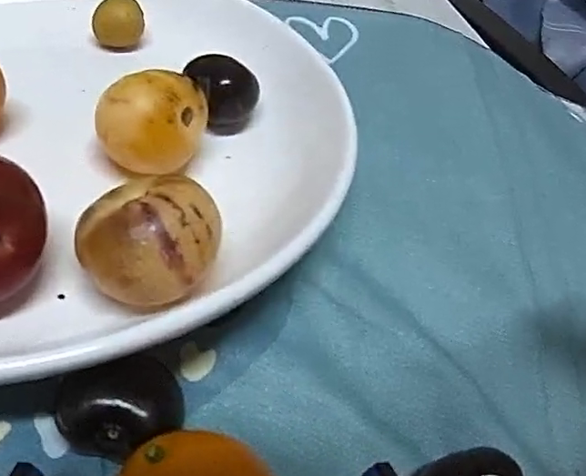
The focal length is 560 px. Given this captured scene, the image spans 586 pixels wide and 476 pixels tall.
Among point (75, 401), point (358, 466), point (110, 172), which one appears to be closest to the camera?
point (75, 401)

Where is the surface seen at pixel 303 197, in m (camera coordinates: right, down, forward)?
(0.004, -0.013, 0.181)

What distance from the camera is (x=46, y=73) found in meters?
0.229

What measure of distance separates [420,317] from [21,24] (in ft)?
0.762

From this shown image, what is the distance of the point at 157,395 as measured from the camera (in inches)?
5.05

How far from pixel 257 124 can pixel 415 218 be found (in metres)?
0.074

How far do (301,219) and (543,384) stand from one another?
10.3cm

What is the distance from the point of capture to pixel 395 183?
231 millimetres

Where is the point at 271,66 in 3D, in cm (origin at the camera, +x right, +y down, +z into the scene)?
(-0.8, -7.7, 24.5)

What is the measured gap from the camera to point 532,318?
7.72 inches

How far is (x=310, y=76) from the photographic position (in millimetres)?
231

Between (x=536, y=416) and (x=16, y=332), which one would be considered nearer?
(x=16, y=332)

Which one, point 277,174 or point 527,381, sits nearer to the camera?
point 527,381

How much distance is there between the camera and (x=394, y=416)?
0.534 feet

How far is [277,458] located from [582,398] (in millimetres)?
116

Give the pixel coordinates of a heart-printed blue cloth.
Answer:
(474,256)

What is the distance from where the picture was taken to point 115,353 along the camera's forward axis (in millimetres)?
112

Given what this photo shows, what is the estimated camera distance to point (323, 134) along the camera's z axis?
0.205m
